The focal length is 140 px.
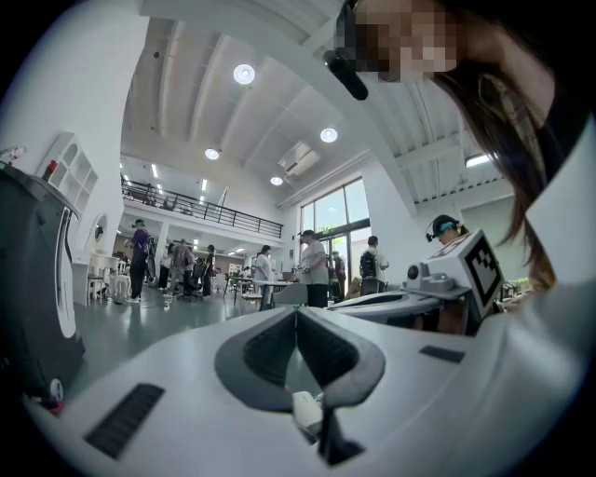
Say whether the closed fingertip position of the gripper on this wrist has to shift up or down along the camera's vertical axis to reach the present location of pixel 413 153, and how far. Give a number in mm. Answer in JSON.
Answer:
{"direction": "up", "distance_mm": 1356}

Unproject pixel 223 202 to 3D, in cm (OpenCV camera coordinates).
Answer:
(-341.5, -166.2, 601.1)

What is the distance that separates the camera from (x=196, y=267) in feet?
10.804

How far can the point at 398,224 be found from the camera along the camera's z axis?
336.2 cm

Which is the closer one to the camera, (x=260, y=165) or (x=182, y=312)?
(x=182, y=312)

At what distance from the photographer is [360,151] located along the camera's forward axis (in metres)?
4.240

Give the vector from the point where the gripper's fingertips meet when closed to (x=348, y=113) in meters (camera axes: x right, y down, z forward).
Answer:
(0.538, -1.357, 1.012)

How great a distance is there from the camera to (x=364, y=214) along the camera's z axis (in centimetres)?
449.5

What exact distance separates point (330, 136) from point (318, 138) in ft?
3.224

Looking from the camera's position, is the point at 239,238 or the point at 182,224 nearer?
the point at 182,224

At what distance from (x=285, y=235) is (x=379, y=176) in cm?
506.3

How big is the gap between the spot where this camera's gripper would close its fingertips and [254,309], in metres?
3.725

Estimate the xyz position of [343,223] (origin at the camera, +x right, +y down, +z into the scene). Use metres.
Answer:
(1.780, -0.573, 5.159)

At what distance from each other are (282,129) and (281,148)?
3.023 ft

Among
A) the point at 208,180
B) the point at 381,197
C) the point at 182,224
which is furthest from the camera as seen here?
the point at 208,180

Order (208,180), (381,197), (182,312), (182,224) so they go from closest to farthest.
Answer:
(182,312)
(381,197)
(182,224)
(208,180)

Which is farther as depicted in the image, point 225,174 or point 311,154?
point 225,174

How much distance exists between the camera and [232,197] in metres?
6.306

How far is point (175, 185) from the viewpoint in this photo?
5626 millimetres

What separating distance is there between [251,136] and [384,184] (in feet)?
17.377

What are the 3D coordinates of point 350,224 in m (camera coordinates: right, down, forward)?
(1.958, -0.477, 4.854)

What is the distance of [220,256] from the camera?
700.3 centimetres

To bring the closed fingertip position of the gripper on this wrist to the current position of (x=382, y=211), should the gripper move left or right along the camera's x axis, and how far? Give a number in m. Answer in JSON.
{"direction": "right", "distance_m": 2.547}

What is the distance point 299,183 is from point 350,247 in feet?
13.239

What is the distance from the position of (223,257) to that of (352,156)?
25.203 ft

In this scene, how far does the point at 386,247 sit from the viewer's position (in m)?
3.532

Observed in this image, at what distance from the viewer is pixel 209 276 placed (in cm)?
375.3
